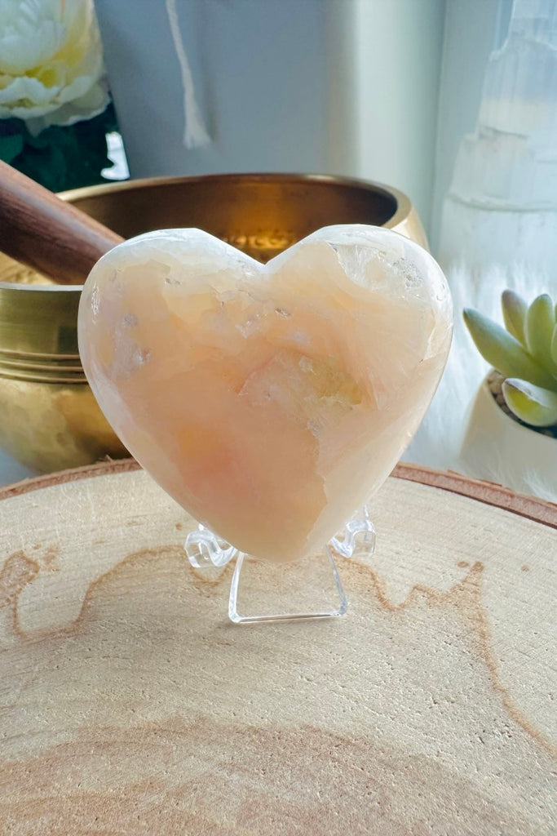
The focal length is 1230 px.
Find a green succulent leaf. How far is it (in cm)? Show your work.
Location: (515, 314)
Edge pixels: (509, 290), (523, 344)
Size in the image = √((523 - 509)² + (344 - 290)²) = 56 px
Real size ≈ 1.6 cm
Depth = focal length · real size / size in the image = 1230 · 1.6 / 56 = 35.1 cm
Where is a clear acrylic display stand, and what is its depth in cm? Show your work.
Location: (273, 581)
Edge pixels: (192, 564), (372, 554)
Size in the image = √((372 - 192)² + (564 - 554)²) = 180 px
Real size ≈ 4.4 cm
Depth = focal length · real size / size in the image = 1230 · 4.4 / 180 = 30.1 cm
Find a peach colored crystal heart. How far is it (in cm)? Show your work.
Location: (267, 374)
Edge pixels: (83, 366), (439, 376)
Size in the image = √((439 - 83)² + (376 - 366)²) = 356 px
Real size ≈ 7.4 cm
Depth = focal length · real size / size in the image = 1230 · 7.4 / 356 = 25.6 cm
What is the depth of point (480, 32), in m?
0.451
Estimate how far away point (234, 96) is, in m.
0.467
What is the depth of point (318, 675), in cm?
27.7
